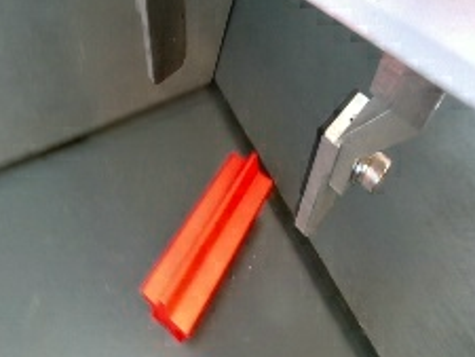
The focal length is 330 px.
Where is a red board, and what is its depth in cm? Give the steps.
Position in the image: (180, 288)
Endpoints: (181, 226), (232, 256)
Apparent span = √((232 − 181)² + (256 − 226)²) = 59 px
Actual span ≈ 3.5 cm
Depth = focal length × actual span / apparent span = 330 × 3.5 / 59 = 19.6 cm
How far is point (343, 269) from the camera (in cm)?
21.1
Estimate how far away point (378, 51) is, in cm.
21.5
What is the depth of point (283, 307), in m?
0.216
